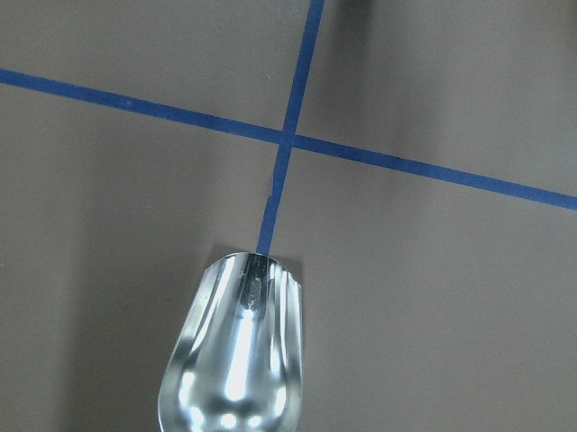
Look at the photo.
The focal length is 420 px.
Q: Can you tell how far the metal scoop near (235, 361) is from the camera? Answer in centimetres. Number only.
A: 29.3
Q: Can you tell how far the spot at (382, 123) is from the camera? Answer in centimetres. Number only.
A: 31.5
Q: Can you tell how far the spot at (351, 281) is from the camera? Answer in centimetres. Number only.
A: 32.4
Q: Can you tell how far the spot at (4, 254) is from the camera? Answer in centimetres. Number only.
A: 30.9
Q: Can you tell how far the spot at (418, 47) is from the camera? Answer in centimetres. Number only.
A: 31.2
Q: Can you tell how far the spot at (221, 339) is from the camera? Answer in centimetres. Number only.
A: 29.5
